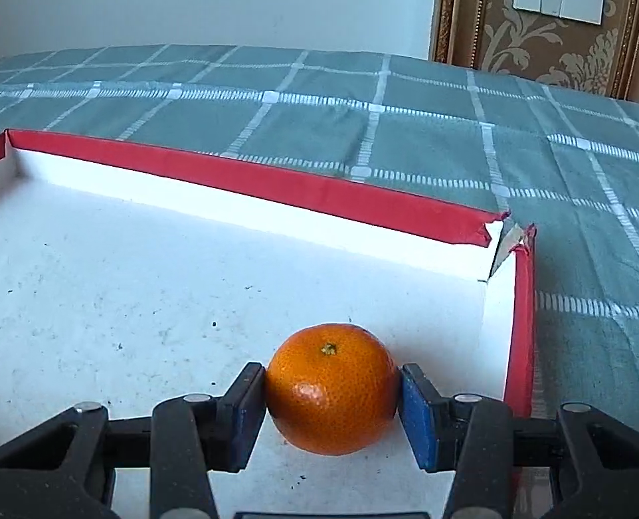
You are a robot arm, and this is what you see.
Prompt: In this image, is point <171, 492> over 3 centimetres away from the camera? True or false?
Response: true

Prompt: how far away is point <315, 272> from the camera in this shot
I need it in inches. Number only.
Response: 9.0

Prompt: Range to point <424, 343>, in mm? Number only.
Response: 198

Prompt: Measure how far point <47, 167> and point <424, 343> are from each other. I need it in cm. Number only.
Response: 25.1

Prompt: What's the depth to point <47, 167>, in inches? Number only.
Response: 11.1

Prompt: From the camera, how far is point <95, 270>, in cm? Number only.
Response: 22.3

